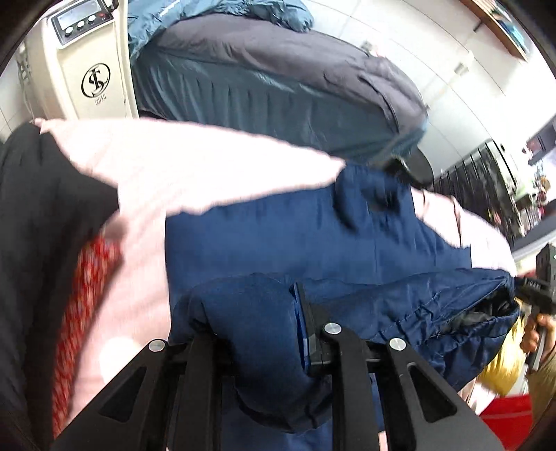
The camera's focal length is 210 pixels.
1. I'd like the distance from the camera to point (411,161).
92.0 cm
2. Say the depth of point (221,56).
60.3 cm
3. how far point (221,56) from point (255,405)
92.3 cm
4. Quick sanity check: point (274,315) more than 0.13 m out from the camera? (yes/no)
No
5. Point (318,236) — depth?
23.3 cm
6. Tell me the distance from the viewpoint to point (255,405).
6.4 cm
